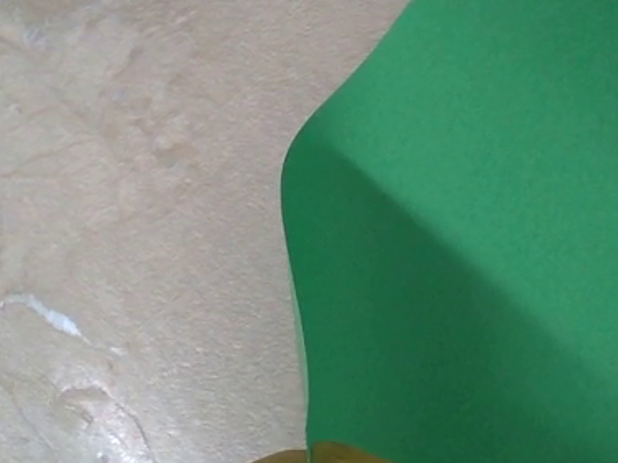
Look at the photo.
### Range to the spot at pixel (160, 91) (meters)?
about 0.140 meters

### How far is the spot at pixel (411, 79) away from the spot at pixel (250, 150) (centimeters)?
about 3.5 centimeters

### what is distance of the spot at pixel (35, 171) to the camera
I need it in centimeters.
about 14.3 centimeters

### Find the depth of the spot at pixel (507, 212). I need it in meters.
about 0.103 meters

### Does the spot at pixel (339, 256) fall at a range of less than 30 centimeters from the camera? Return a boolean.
true

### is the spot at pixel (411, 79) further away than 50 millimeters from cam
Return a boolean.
true

